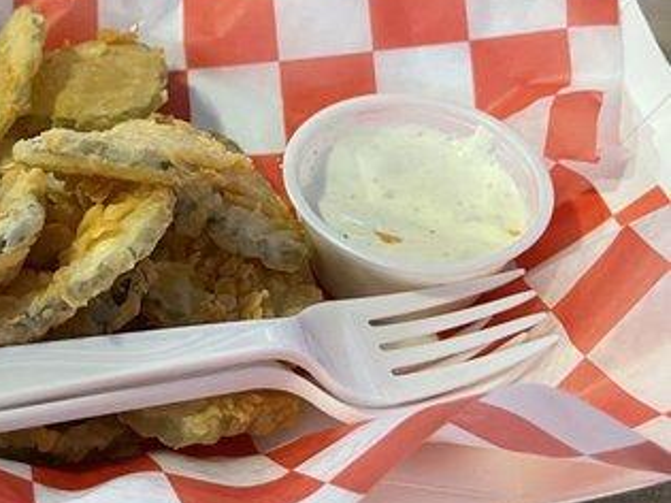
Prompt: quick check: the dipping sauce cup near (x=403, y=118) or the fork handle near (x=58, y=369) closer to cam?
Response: fork handle

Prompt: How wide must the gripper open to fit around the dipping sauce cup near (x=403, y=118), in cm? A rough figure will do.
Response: 7

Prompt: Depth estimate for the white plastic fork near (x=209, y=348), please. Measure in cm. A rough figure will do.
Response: 40

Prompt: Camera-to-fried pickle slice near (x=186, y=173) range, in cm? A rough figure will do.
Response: 42

